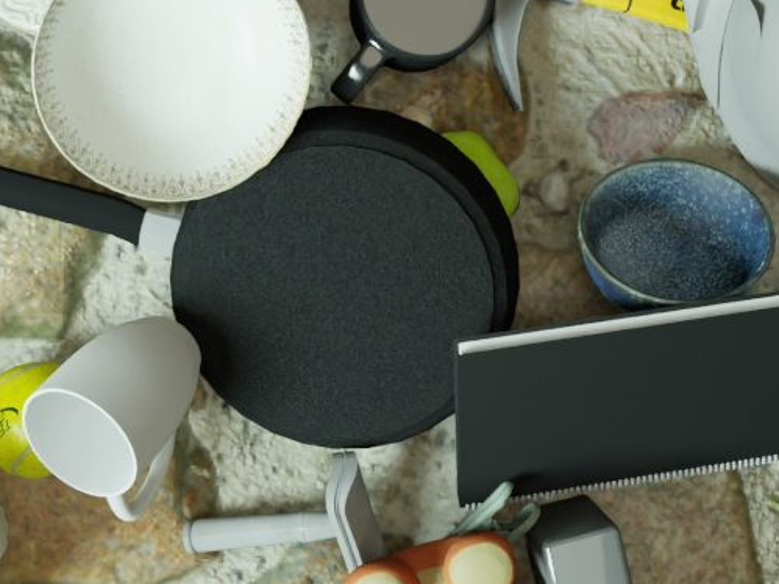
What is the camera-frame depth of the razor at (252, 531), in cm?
84.4
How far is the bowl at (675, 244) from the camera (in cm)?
85.4
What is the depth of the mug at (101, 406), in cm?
79.6
